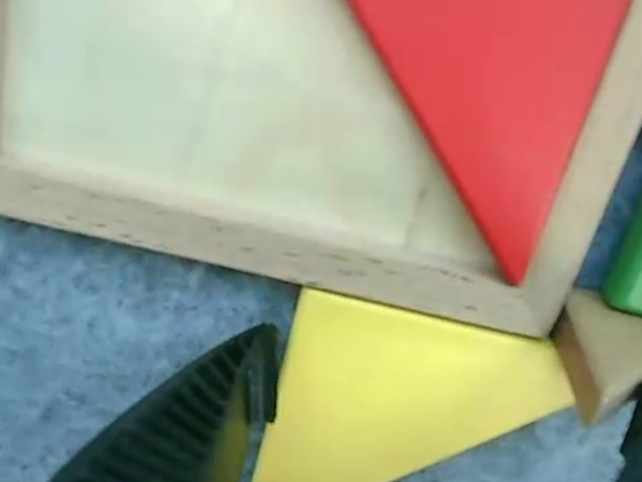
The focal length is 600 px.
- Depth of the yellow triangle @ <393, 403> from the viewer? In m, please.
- Roughly 0.122 m
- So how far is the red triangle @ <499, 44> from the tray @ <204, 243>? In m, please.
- Roughly 0.061 m
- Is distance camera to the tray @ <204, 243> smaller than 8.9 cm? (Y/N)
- N
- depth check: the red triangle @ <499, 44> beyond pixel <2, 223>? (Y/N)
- N
